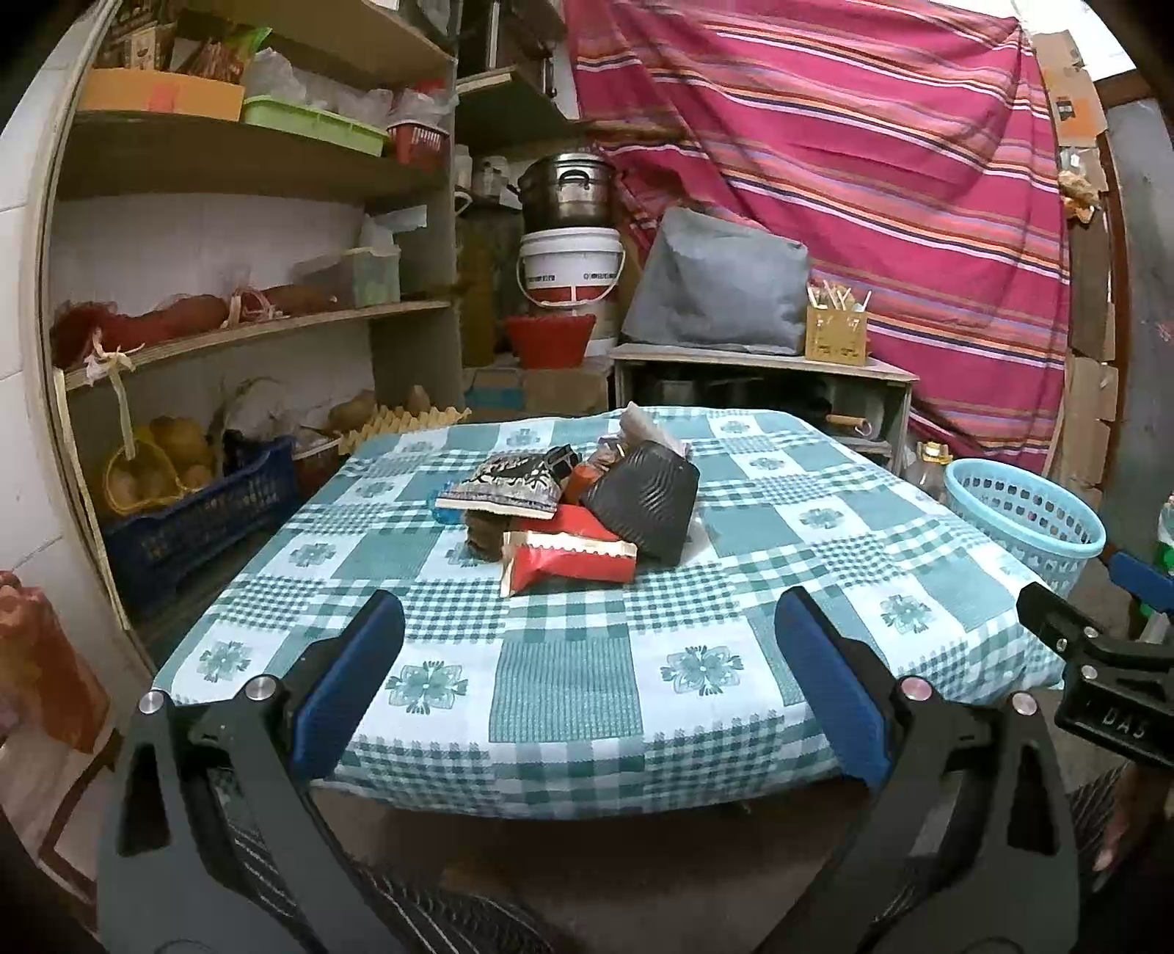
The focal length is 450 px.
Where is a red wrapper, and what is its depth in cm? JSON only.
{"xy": [573, 561], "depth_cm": 31.0}
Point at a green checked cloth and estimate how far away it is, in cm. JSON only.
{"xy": [587, 696], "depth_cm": 22.6}
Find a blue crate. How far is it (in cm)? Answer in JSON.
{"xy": [197, 514], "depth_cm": 41.1}
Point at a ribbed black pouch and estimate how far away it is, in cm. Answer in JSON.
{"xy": [646, 505], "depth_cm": 33.8}
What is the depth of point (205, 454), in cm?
51.2
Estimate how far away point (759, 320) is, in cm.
102.5
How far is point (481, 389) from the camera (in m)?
1.055
